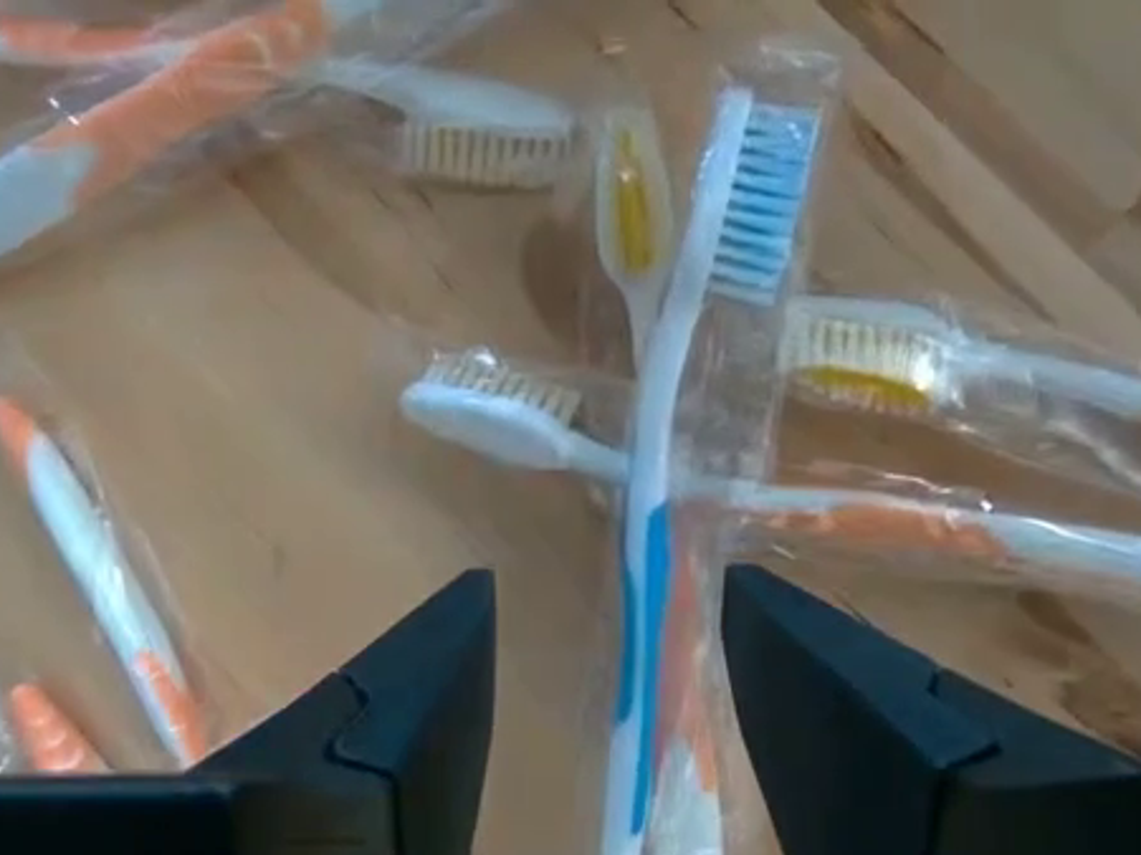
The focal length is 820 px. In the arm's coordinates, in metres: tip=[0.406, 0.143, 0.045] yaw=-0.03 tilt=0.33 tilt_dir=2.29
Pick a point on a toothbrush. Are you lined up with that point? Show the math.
Toothbrush: at (99, 567)
Where the gripper would land: (647, 543)
Gap right in the picture: about -0.115 m
Gap up in the picture: about -0.013 m
Picture right, in the arm's axes = (cos(yaw), sin(yaw)) = (cos(-0.03), sin(-0.03)) = (1.000, -0.030)
Picture up, in the arm's axes = (-sin(yaw), cos(yaw)) = (0.030, 1.000)
Move = gap right * picture right + gap up * picture up = -0.115 * (1.000, -0.030) + (-0.013) * (0.030, 1.000) = (-0.115, -0.010) m
Goal = tip + move = (0.406, 0.143) + (-0.115, -0.010) = (0.291, 0.133) m
Distance to move = sqrt((-0.115)^2 + (-0.010)^2) = 0.115 m
Lined up (within 0.02 m)? 0.115 >= 0.02, so no
